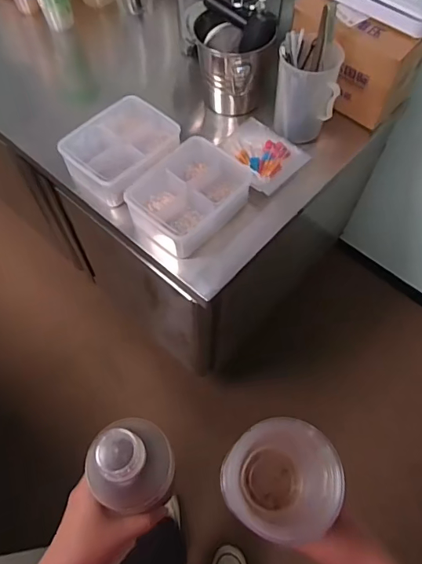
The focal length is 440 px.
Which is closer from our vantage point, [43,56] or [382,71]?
[382,71]

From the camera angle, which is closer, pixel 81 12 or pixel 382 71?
pixel 382 71

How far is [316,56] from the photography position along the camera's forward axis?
956mm

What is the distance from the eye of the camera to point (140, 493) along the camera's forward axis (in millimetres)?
424

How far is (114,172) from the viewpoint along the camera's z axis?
0.942m

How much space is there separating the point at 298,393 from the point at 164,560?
63.1cm

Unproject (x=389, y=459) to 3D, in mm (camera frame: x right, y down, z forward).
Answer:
(545, 540, 1345)

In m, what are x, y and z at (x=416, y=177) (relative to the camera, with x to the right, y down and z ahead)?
(0.571, -0.290, 1.221)

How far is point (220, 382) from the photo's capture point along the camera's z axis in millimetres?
1452

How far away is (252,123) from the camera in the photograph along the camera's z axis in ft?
3.437

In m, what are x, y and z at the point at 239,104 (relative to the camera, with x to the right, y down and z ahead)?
(0.072, -0.442, 1.101)

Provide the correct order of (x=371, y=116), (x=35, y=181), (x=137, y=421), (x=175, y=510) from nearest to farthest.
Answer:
1. (x=137, y=421)
2. (x=371, y=116)
3. (x=35, y=181)
4. (x=175, y=510)

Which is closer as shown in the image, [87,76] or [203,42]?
[203,42]

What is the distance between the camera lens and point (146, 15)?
52.74 inches

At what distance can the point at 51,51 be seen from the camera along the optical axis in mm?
1361

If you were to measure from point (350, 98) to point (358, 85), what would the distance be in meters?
0.035

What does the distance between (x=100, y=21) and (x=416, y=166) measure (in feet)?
3.368

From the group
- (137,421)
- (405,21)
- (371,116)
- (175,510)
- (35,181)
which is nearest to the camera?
(137,421)

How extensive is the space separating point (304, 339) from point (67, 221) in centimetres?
82.5

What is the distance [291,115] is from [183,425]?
992 millimetres

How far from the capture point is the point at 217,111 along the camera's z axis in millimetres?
1131

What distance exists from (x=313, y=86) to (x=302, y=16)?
0.202 metres

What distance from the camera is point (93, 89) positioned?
147.7cm
